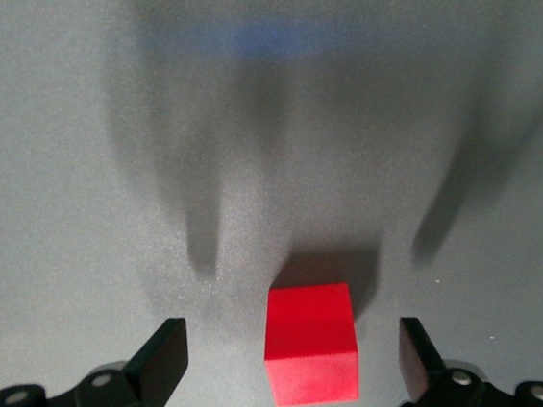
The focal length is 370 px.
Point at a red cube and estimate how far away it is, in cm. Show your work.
Position in the image: (310, 339)
Opposite edges: (305, 287), (315, 404)
Apparent size = √((315 - 305)² + (404 - 287)²) = 117 px
Real size ≈ 4.7 cm
Distance = focal length × real size / apparent size = 370 × 4.7 / 117 = 14.9 cm
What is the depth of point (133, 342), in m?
0.186
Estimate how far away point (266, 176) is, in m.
0.135
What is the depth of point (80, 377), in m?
0.202
